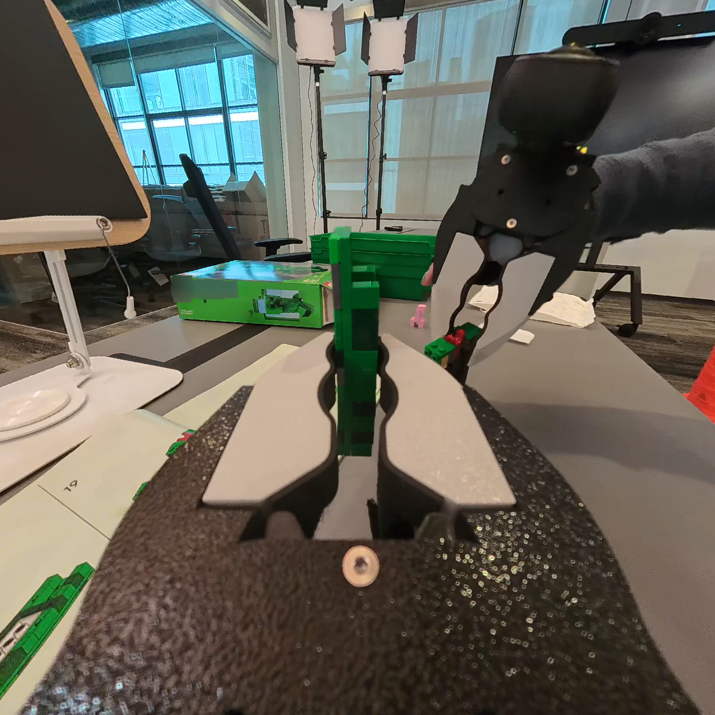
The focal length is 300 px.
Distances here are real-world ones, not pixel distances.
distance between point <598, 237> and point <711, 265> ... 4.6 metres
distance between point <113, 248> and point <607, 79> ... 3.8 metres
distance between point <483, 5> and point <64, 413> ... 4.8 metres
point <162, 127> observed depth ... 4.5 metres
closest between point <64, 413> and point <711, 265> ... point <64, 413>
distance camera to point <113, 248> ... 2.9 metres
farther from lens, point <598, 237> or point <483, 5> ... point <483, 5>
